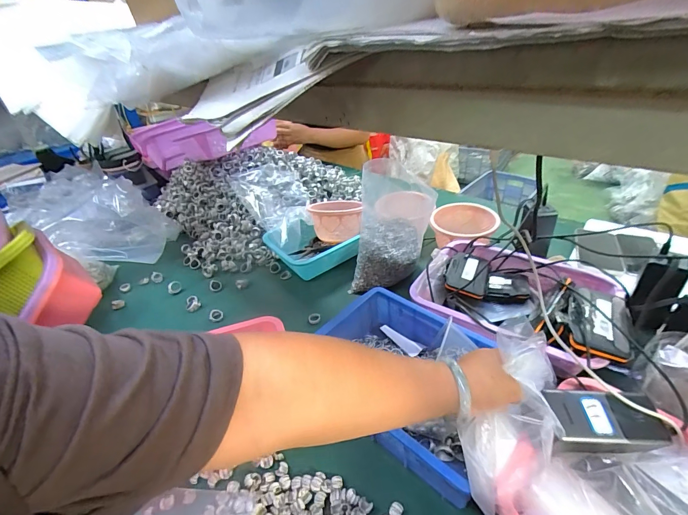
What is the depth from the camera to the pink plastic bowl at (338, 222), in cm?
87.7
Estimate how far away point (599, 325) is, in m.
0.49
